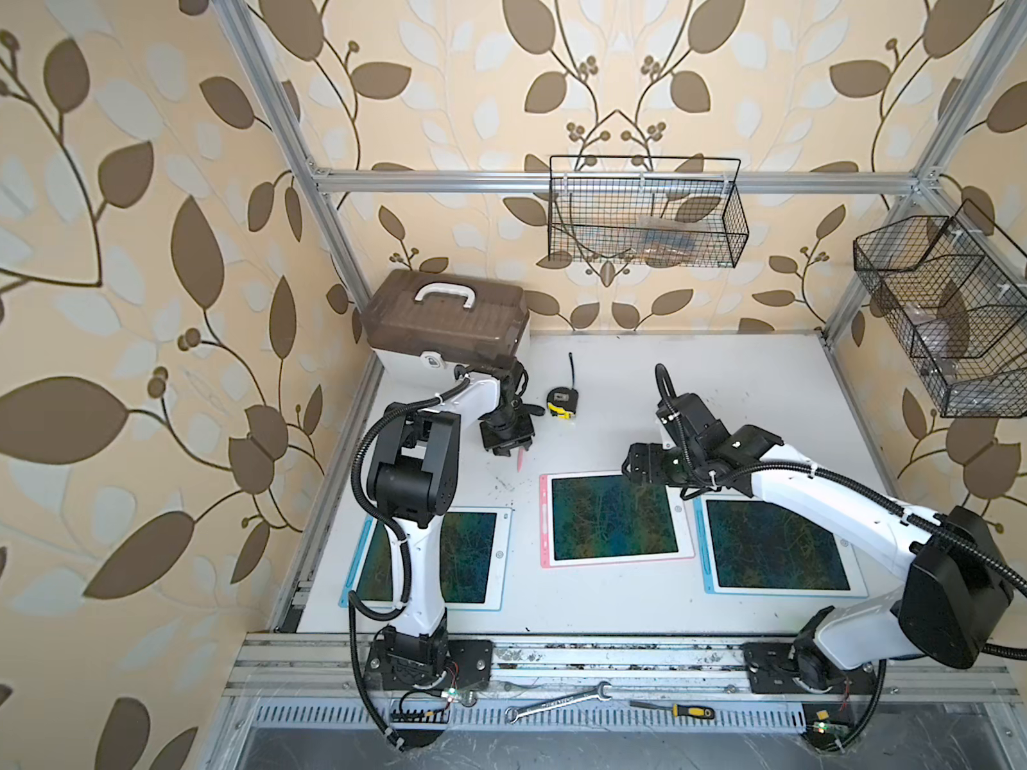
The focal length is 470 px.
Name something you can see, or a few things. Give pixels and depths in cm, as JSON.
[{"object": "yellow black tape measure", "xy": [562, 403], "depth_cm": 107.1}, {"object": "silver wrench", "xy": [597, 692], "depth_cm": 73.1}]
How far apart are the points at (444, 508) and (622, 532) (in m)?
0.425
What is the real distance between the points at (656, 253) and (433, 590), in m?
0.669
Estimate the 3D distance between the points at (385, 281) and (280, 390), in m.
0.317
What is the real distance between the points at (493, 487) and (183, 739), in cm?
56.4
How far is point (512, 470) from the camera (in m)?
1.000
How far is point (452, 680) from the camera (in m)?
0.740
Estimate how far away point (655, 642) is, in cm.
78.6
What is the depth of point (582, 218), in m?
0.970
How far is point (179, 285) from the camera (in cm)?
65.4
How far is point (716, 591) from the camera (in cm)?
83.1
